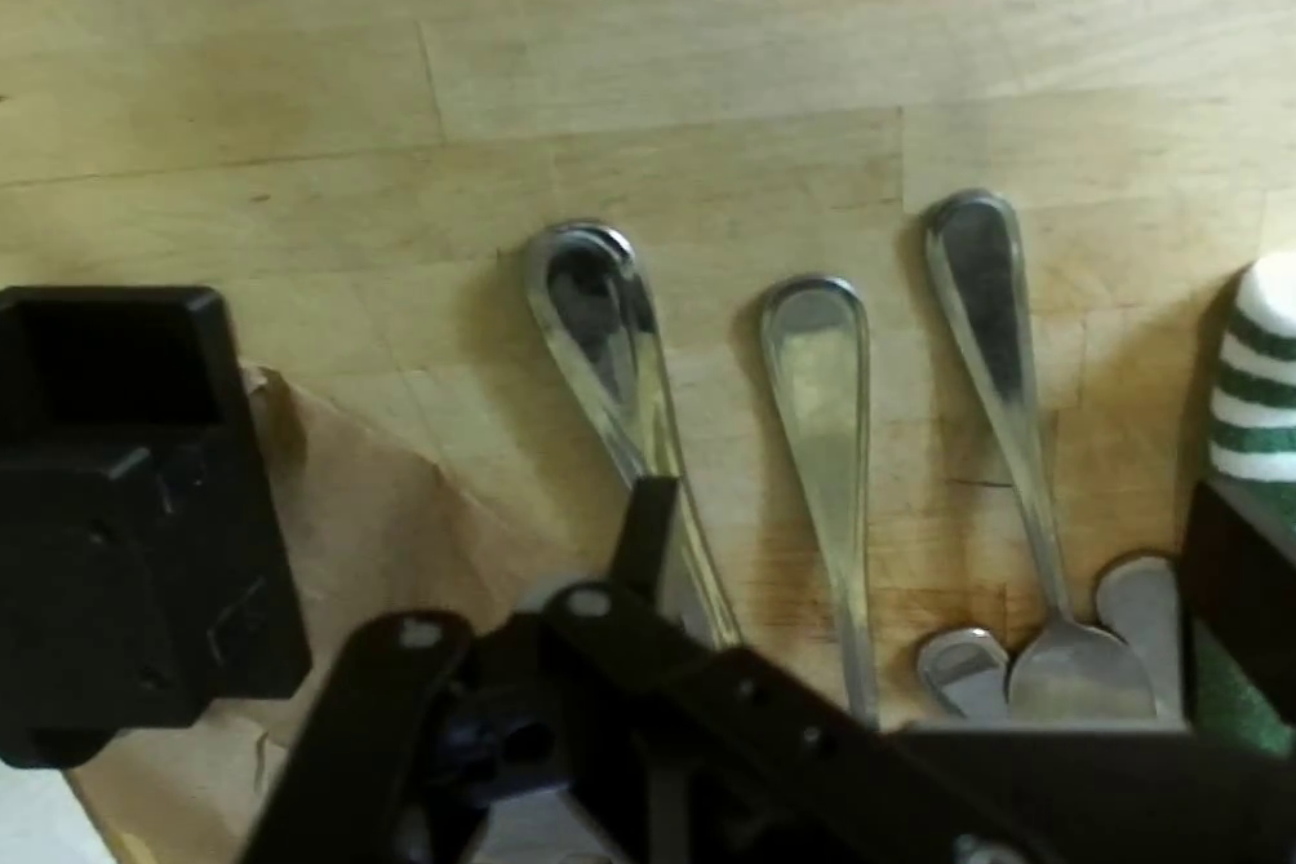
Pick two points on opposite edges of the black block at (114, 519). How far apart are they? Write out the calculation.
Actual size ≈ 9.0 cm
Endpoints: (114, 287), (114, 736)
Apparent size = 736 - 287 = 449 px
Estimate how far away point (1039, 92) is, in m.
0.184
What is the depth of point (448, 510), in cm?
22.0
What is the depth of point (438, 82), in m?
0.183
